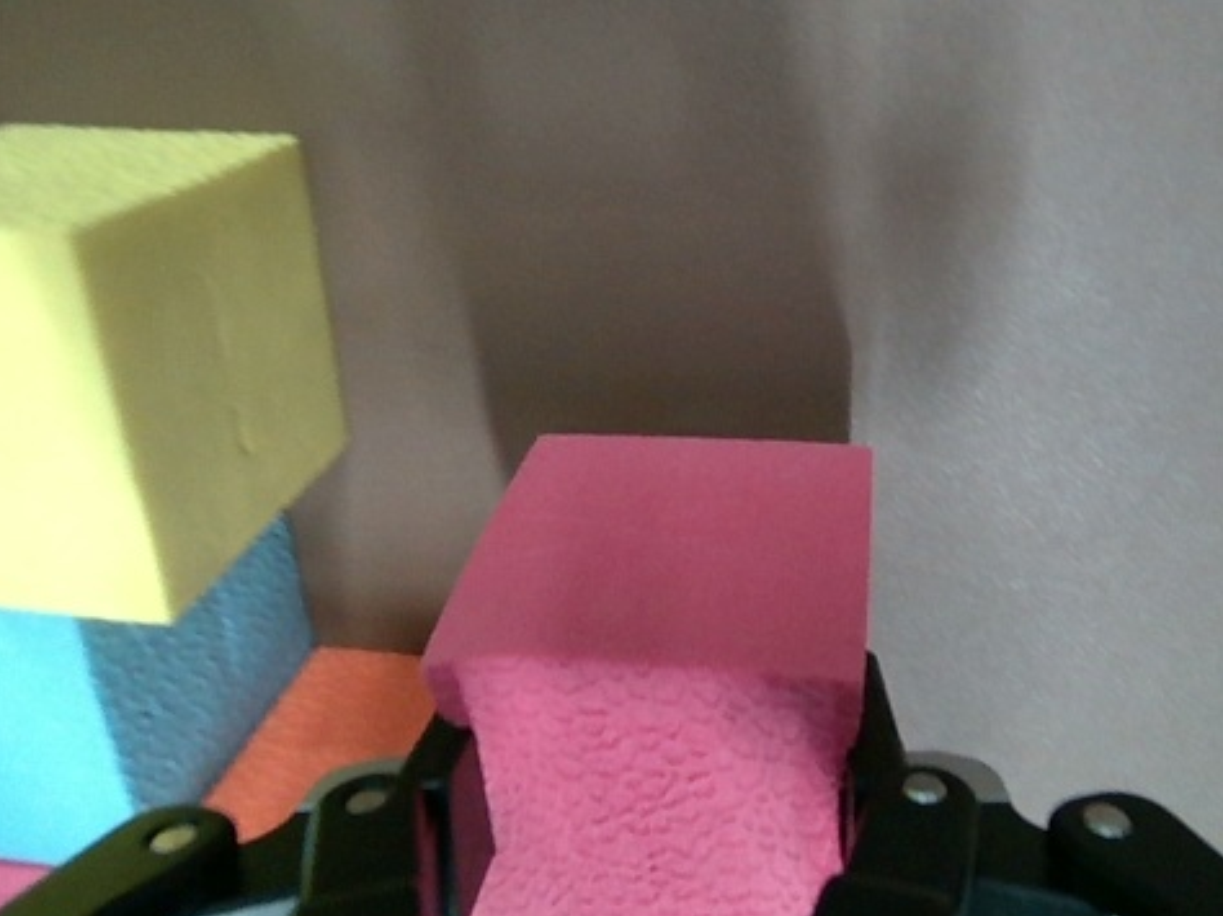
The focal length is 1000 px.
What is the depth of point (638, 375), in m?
0.194
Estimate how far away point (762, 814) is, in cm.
12.5
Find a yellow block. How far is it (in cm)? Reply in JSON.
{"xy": [122, 365], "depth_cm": 13.8}
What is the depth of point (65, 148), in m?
0.172
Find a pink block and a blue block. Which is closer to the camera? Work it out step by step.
Pink block: at (648, 638), depth ≈ 12.3 cm
Blue block: at (52, 726), depth ≈ 16.2 cm
Depths: 12.3 < 16.2
Answer: pink block
